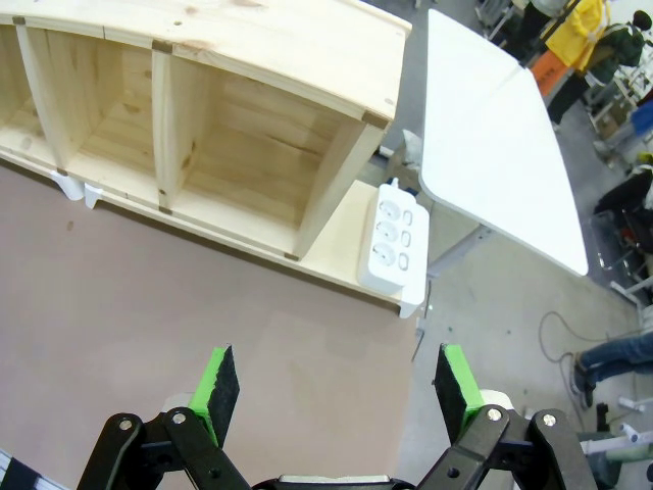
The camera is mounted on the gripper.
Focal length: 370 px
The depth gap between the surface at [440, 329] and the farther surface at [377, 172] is 0.35 meters.
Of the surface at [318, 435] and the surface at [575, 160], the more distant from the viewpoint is the surface at [575, 160].
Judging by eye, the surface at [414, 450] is 1.38 meters from the camera.
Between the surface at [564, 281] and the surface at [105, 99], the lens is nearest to the surface at [105, 99].
